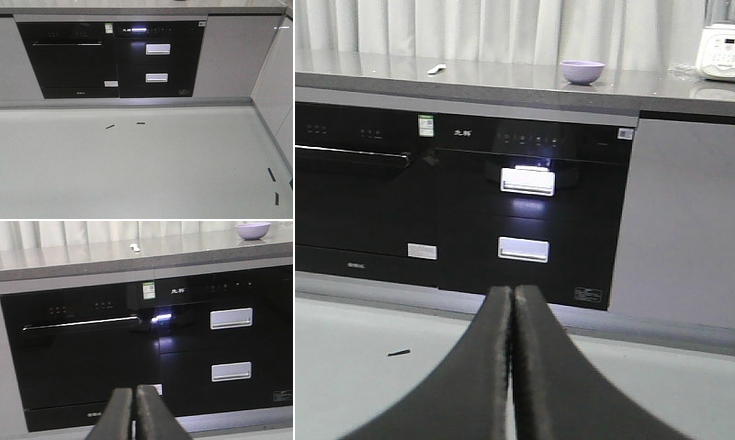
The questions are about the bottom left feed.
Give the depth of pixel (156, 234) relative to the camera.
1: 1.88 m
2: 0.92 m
1: 1.88 m
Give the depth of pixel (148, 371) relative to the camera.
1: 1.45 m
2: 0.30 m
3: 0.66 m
1: 1.45 m
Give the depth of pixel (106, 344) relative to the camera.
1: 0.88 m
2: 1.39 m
2: 1.39 m
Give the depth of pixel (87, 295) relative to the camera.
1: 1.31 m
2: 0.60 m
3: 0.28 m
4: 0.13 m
1: 1.31 m
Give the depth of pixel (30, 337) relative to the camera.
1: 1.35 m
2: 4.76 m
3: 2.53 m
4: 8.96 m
1: 1.35 m
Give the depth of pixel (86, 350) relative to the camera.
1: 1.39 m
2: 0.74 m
1: 1.39 m
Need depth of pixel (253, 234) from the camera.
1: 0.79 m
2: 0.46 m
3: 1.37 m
3: 1.37 m
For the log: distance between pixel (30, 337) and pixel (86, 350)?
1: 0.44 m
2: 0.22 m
2: 0.22 m
